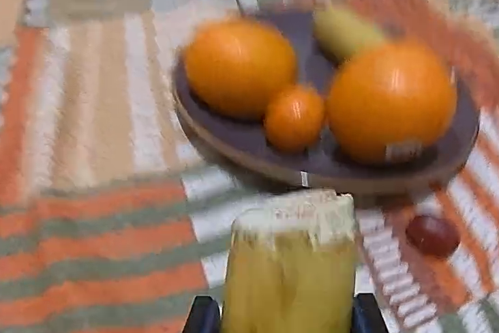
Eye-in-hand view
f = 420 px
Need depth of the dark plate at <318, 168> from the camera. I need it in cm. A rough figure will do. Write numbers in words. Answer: Twenty centimetres.
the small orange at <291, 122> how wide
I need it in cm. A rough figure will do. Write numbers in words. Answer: Three centimetres.
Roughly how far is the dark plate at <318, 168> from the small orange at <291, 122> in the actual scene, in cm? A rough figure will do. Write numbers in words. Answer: Three centimetres.
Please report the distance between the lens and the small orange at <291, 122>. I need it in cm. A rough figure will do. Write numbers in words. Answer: Twenty centimetres.
